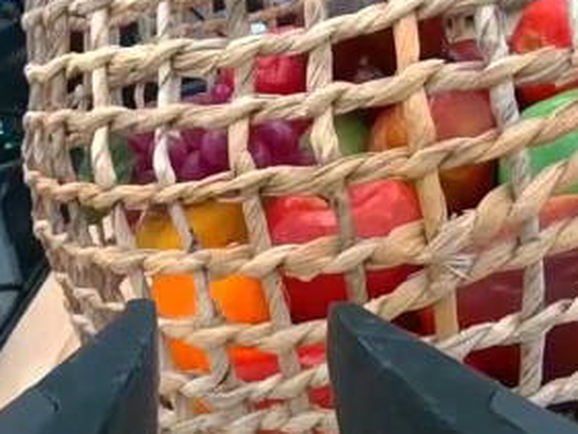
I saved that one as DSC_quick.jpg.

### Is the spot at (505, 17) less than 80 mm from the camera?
No

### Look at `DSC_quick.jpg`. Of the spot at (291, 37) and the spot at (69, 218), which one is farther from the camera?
The spot at (69, 218)

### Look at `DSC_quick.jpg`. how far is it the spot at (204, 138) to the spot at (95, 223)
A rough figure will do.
49 mm

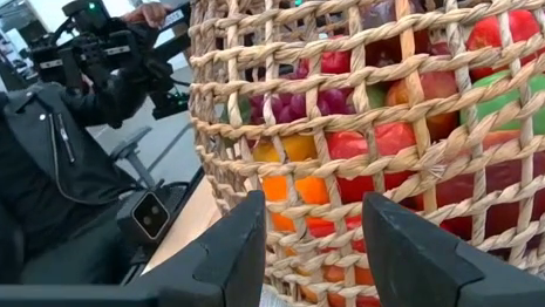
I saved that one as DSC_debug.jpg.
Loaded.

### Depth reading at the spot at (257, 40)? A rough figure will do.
215 mm

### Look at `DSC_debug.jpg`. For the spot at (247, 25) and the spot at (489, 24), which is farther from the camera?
The spot at (247, 25)

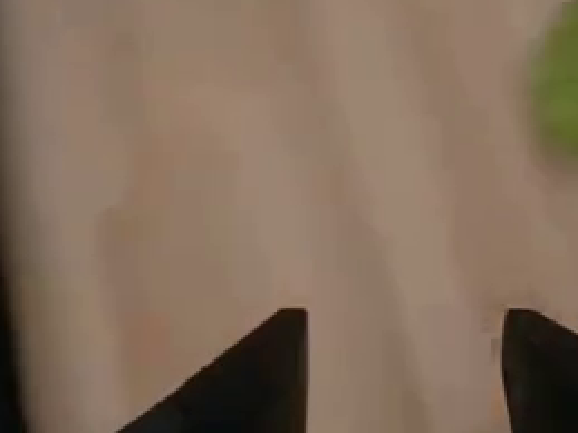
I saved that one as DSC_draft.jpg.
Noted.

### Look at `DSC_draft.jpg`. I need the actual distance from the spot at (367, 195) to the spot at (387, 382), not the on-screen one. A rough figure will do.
55 mm

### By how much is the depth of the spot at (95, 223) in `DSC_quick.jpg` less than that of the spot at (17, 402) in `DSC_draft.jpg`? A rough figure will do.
37 mm

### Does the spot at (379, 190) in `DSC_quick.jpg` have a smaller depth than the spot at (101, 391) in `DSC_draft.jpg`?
Yes

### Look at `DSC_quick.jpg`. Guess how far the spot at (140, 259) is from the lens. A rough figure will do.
199 mm

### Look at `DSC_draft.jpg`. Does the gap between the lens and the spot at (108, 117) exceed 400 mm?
No

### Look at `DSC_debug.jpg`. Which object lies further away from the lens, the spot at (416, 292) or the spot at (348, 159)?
The spot at (348, 159)

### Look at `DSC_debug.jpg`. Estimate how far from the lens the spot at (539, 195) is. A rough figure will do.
196 mm

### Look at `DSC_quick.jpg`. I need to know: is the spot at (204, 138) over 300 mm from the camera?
No

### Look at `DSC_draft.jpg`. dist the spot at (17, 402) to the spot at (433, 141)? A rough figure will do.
164 mm

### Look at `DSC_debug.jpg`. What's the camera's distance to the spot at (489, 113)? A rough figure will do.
178 mm

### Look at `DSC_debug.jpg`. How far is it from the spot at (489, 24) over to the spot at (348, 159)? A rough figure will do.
90 mm

